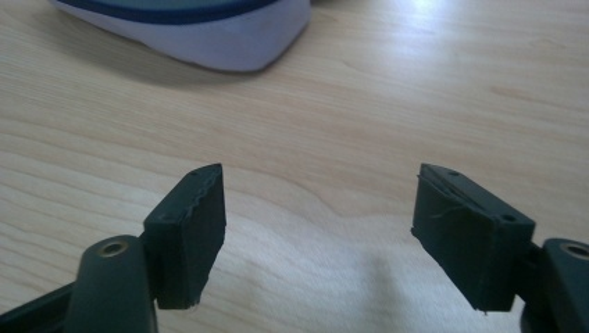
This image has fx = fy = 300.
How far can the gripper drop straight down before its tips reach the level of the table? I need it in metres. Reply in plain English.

I'd estimate 0.032 m.

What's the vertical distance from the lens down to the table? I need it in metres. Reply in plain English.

It's 0.129 m up.

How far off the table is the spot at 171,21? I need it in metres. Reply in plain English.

It's 0.040 m up.

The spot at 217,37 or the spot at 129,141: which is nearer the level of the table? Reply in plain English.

The spot at 129,141 is lower.

